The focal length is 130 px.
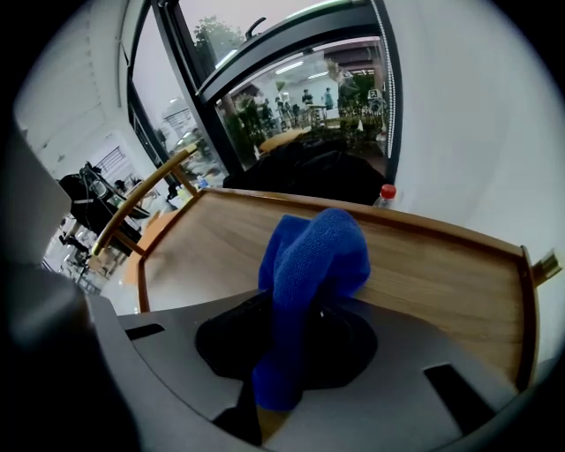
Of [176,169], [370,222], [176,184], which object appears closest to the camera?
[370,222]

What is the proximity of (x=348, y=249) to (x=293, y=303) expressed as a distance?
0.05m

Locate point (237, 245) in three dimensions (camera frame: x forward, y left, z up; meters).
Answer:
(0.172, 0.069, -0.030)

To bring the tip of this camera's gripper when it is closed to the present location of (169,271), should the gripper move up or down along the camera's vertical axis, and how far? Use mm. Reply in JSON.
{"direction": "down", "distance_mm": 33}

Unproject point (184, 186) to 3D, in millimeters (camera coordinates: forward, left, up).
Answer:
(321, 301, 108)

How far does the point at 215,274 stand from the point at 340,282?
147 mm

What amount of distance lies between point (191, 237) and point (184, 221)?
0.10 m

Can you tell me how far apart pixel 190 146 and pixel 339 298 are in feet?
1.52

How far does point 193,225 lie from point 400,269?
345 mm

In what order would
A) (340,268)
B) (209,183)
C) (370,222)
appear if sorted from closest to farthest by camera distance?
(340,268)
(370,222)
(209,183)

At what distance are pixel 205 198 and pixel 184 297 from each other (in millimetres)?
266

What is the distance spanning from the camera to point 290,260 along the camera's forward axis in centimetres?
8.5

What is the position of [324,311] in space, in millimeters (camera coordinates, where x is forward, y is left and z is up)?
(68, -20, -51)

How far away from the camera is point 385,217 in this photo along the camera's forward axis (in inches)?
4.56

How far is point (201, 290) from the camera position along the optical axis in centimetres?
14.3

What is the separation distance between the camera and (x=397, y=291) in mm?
81

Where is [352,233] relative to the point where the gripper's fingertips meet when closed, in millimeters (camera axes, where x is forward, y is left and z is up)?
(-16, -53, 46)

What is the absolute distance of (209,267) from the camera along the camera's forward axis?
0.16 m

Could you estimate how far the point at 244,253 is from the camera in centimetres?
15.9

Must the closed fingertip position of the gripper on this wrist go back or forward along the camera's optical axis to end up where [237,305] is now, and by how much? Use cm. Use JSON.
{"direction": "back", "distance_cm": 3.8}

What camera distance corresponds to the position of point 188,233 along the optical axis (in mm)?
243

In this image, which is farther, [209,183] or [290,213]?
[209,183]

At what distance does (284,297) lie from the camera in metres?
0.08

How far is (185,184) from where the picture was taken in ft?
1.04

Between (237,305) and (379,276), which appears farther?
(379,276)

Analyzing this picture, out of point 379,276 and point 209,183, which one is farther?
point 209,183

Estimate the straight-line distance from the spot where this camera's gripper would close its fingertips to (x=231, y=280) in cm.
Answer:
6.9
